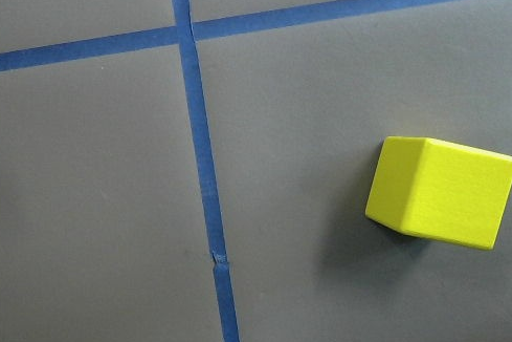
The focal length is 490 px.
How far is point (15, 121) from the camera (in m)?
0.279
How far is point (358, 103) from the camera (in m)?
0.282
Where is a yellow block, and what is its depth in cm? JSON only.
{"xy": [442, 190], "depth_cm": 24.1}
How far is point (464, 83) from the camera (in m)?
0.282
